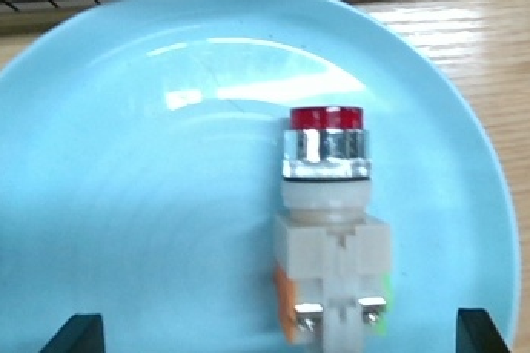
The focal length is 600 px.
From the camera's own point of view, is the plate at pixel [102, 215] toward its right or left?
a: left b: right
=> a
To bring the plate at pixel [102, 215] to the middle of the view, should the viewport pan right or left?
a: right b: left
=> b
